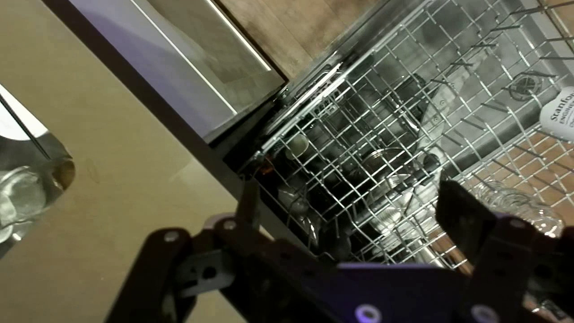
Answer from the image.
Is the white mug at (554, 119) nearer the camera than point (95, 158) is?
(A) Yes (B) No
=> (B)
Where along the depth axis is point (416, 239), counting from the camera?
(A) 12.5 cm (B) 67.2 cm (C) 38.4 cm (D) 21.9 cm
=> (B)
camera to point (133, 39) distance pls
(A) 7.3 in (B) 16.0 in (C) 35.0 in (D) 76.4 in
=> (B)
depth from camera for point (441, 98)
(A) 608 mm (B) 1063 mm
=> (A)
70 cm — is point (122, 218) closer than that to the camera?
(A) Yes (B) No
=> (A)
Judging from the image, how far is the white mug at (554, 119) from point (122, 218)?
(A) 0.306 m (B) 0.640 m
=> (B)
